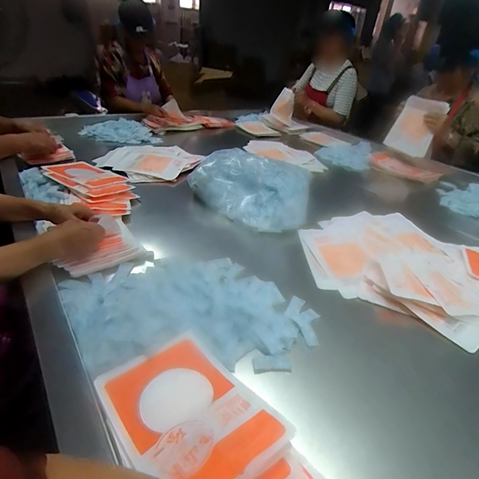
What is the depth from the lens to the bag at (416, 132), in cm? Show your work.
Edge pixels: (430, 99), (402, 153)
Actual span parallel to the image plane ~ 29.6 cm
Span in the image = sqrt((430 - 402)**2 + (153 - 99)**2) = 61 px
Focal length ~ 320 px
Depth = focal length * actual span / span in the image = 320 * 29.6 / 61 = 155.3 cm
